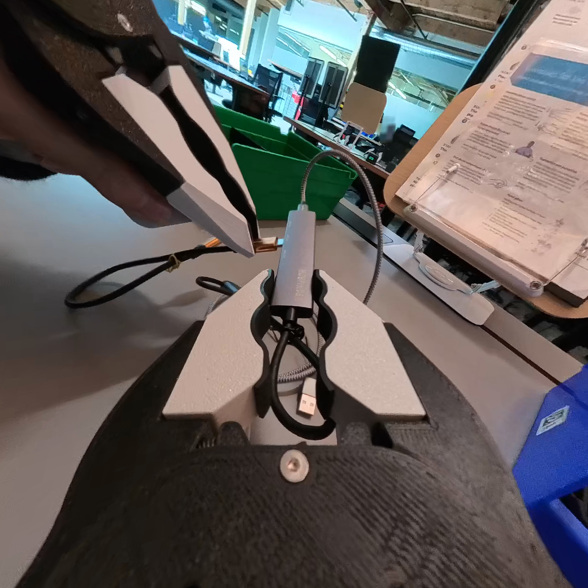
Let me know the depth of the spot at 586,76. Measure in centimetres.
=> I'd estimate 33.6 centimetres.
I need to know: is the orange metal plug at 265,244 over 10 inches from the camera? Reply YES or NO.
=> NO.
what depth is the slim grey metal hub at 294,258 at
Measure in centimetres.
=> Approximately 14.6 centimetres.
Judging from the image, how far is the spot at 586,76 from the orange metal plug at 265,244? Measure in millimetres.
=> Roughly 522 millimetres in a straight line.
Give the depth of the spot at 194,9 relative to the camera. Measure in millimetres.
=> Depth: 4679 millimetres.
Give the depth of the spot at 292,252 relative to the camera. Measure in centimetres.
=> 14.9 centimetres.
